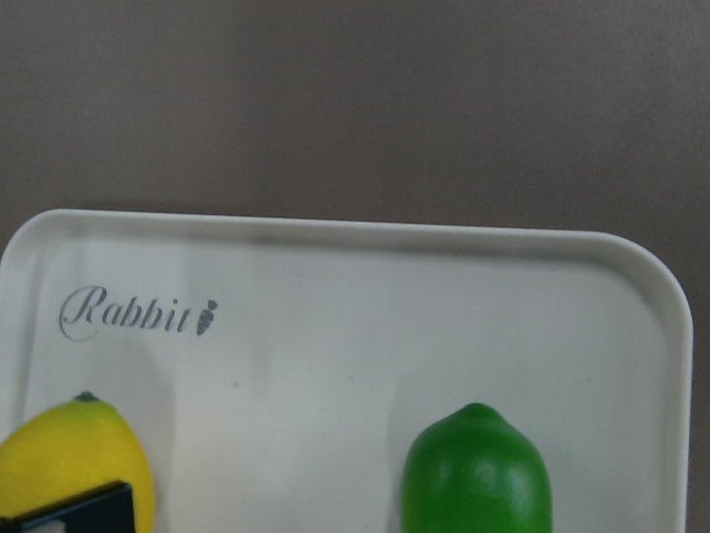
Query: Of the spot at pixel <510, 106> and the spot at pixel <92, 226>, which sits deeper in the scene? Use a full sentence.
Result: Of the spot at pixel <510, 106> and the spot at pixel <92, 226>, the one farther from the camera is the spot at pixel <92, 226>.
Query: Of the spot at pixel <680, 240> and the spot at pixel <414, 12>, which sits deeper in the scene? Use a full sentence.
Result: Of the spot at pixel <680, 240> and the spot at pixel <414, 12>, the one farther from the camera is the spot at pixel <414, 12>.
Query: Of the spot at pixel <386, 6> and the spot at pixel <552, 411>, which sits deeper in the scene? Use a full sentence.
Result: Of the spot at pixel <386, 6> and the spot at pixel <552, 411>, the one farther from the camera is the spot at pixel <386, 6>.
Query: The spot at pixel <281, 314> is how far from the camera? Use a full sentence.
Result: The spot at pixel <281, 314> appears at a camera distance of 0.250 m.
